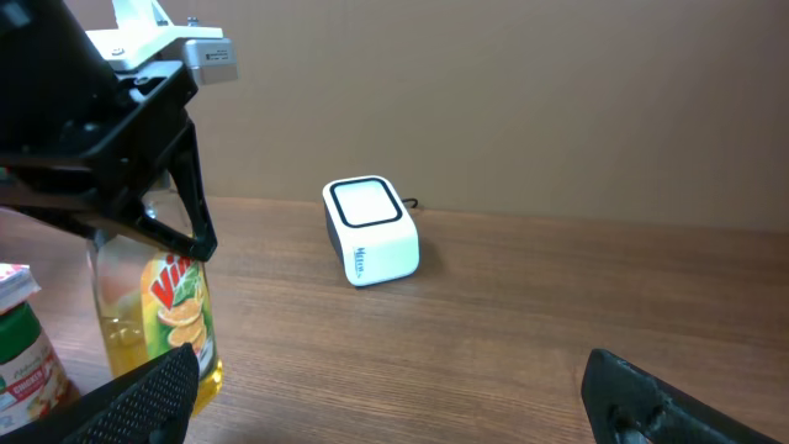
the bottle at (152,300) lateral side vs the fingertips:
Left.
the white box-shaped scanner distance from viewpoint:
44.5 centimeters.
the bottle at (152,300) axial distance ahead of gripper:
9.7 centimeters.
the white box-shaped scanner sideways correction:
Left 2.3 centimeters.
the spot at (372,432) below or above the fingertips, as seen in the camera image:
Below.
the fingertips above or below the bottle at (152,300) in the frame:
Below.
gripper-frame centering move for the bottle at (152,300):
Left 12.4 centimeters and down 5.2 centimeters.
